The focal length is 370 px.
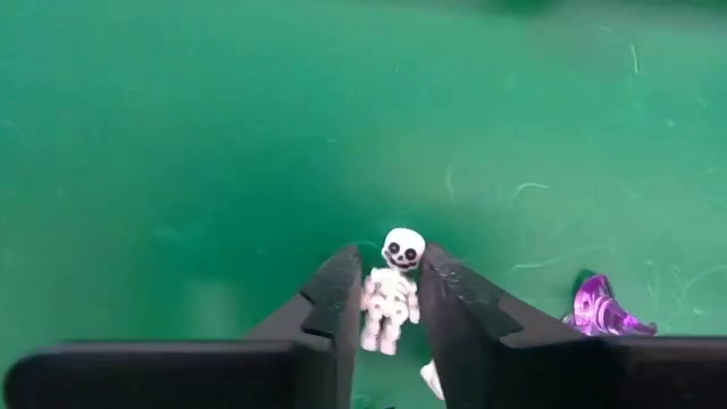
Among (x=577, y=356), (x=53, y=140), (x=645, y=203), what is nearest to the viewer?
(x=577, y=356)

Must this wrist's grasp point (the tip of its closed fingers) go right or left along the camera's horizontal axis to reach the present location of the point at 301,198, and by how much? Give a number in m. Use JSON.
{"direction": "left", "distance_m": 0.028}

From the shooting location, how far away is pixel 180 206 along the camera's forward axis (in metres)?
0.10

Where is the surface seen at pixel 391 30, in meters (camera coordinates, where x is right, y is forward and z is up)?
(0.009, 0.109, 0.051)

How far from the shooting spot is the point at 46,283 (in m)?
0.10

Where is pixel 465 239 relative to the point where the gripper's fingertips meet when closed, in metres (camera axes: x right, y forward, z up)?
(0.022, 0.007, 0.007)

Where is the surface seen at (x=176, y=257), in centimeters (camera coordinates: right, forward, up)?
(-5.3, 10.6, -1.6)

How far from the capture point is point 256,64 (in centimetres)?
10.5

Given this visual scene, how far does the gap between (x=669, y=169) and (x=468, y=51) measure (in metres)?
0.08

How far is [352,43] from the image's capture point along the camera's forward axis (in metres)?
0.11

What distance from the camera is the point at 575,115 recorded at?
0.387 feet

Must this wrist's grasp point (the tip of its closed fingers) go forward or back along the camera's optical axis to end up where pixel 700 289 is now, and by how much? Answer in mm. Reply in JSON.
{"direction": "forward", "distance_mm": 18}

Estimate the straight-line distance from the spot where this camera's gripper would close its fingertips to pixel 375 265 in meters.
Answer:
0.007

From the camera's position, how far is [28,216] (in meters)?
0.10

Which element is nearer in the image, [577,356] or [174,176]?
[577,356]

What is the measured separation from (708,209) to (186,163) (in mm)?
170

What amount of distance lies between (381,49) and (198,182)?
2.59 inches

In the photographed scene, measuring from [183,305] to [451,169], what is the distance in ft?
0.29

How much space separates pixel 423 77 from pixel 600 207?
72 millimetres

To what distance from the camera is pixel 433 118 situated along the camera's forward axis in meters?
0.11

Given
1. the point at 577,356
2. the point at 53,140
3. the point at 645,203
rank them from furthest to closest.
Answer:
the point at 645,203
the point at 53,140
the point at 577,356

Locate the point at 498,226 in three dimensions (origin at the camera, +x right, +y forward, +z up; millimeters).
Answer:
(43, 117, -8)

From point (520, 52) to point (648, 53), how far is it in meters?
0.04

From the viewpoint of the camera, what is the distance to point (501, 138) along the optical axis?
0.379 feet

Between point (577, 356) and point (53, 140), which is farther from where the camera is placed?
point (53, 140)

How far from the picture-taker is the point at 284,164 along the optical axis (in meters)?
0.11
